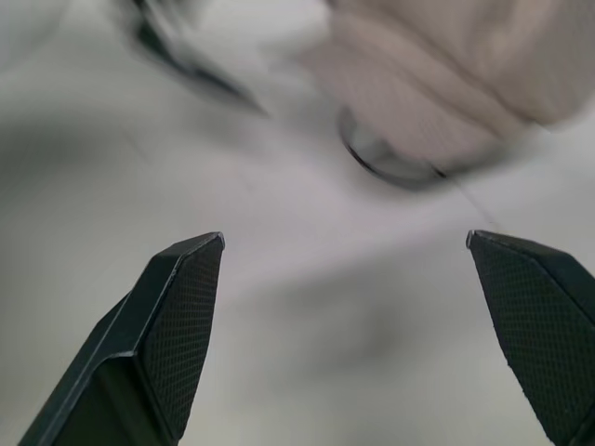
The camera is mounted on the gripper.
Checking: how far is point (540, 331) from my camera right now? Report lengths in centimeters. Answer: 7.2 cm
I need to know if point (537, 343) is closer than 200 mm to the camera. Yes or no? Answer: Yes
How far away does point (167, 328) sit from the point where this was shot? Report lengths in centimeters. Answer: 6.5 cm
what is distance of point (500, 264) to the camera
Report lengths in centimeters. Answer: 8.6 cm
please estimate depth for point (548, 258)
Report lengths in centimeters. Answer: 7.3 cm
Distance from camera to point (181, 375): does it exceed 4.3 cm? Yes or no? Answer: Yes
